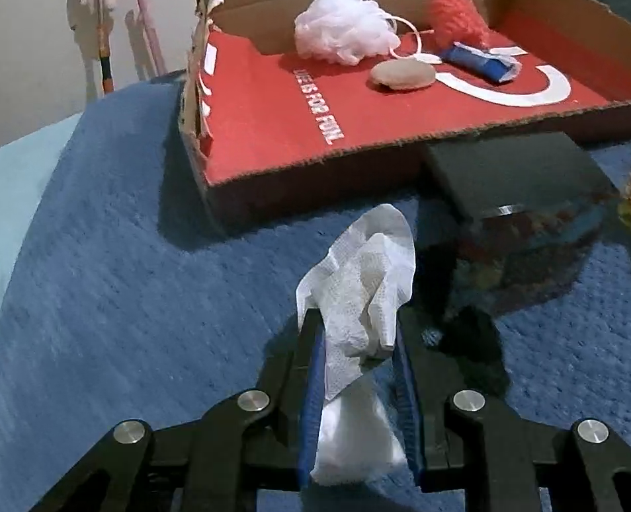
Any idea how far the point at (483,437) is from the point at (497,14), in cm?
Answer:
roughly 48.5 cm
how about the point at (497,14), is it farther than 30 cm from the camera
True or false?
Answer:
true
The point at (161,130) and the point at (446,250): which is further from the camera?
Answer:
the point at (161,130)
Along the viewing direction, how far away is the point at (540,40), in cm?
Answer:
roughly 33.9 cm
How far is the point at (161,130) located from the point at (540,40), in cm?
Answer:
roughly 38.6 cm
the point at (374,52) vs the point at (583,168), which is further away
Answer:
the point at (374,52)
What depth would a depth sensor at the camera report for the point at (483,437), in cm?
Answer:
roughly 6.6 cm
